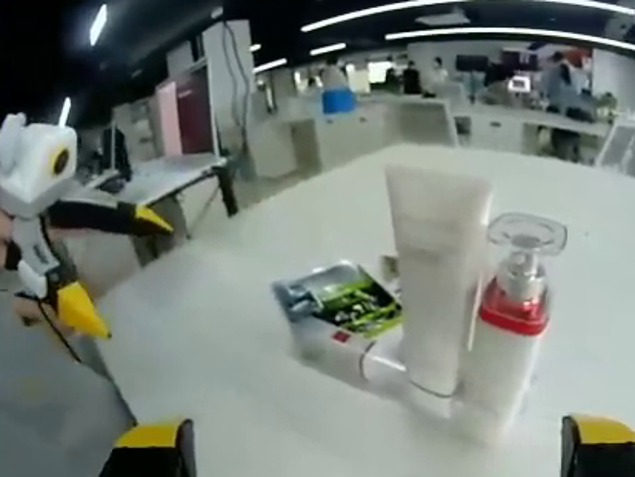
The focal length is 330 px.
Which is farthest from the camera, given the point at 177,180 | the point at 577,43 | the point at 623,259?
the point at 577,43

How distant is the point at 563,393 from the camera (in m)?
0.194

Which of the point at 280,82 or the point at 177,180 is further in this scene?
the point at 280,82

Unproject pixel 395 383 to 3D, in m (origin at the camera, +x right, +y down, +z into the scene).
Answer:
(0.066, 0.127, 0.259)

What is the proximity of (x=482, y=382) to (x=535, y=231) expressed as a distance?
96 mm

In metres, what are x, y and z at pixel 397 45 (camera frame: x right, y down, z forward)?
(1.137, -3.217, 4.576)

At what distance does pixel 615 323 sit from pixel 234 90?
4.704 m

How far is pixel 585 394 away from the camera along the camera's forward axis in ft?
0.602

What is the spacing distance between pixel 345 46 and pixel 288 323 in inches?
215.37

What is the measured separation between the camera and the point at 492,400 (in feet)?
0.521

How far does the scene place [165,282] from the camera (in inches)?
20.92

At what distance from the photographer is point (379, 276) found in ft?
1.371

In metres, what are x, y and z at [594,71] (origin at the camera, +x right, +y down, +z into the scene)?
(3.919, -2.771, 3.102)

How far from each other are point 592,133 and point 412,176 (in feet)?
8.044

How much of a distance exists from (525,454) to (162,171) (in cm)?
92.4

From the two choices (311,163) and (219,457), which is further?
(311,163)

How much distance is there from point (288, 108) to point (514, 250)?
3.650 metres

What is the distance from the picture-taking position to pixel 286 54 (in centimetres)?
481.6

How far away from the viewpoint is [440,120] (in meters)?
1.831

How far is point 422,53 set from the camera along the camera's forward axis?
4.481 metres

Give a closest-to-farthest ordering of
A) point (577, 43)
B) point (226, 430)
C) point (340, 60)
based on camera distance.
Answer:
point (226, 430)
point (577, 43)
point (340, 60)

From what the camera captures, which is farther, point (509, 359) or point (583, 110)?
point (583, 110)

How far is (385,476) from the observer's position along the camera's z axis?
182 mm
